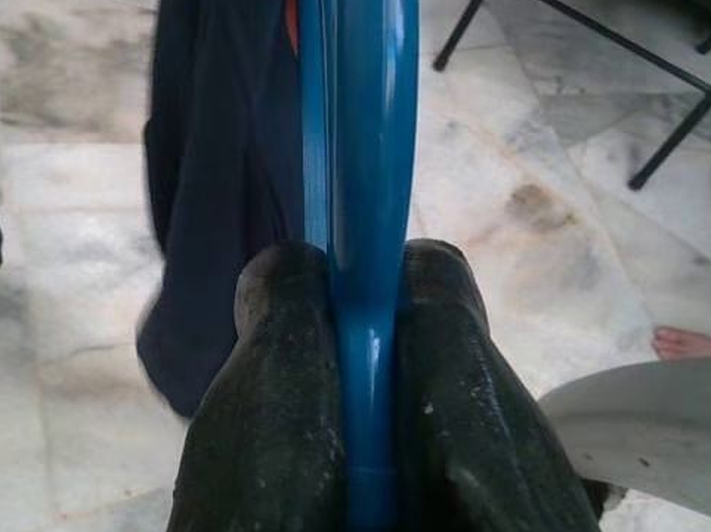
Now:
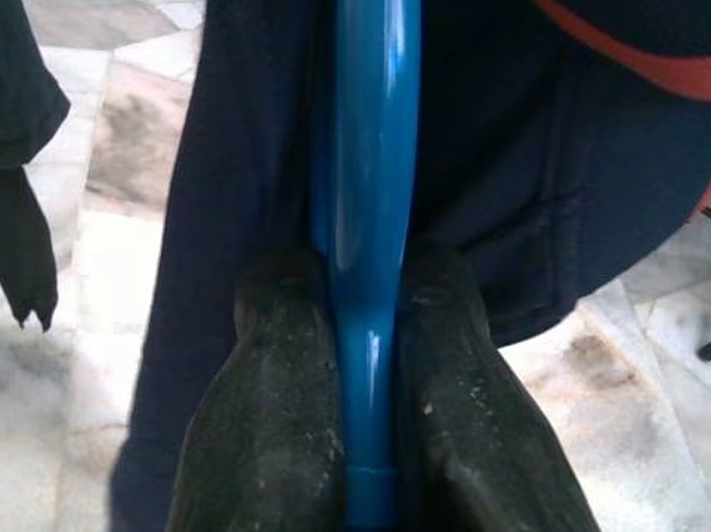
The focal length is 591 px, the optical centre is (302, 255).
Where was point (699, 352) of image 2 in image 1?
[630, 183]
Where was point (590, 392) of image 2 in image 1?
[533, 237]
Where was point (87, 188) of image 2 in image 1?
[3, 121]
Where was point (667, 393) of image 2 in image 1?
[604, 226]
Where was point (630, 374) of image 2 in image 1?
[569, 214]
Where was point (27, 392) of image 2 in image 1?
out of view
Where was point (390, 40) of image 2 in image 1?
moved
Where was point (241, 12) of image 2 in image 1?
moved
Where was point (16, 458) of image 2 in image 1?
out of view
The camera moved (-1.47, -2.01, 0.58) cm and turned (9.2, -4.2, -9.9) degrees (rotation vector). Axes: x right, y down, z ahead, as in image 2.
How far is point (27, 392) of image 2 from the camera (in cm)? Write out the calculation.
Match in image 1: out of view, so can't triangulate
Depth ≈ 78.1 cm
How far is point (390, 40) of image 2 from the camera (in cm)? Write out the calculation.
Match in image 1: it moved, so can't triangulate
Depth ≈ 6.7 cm
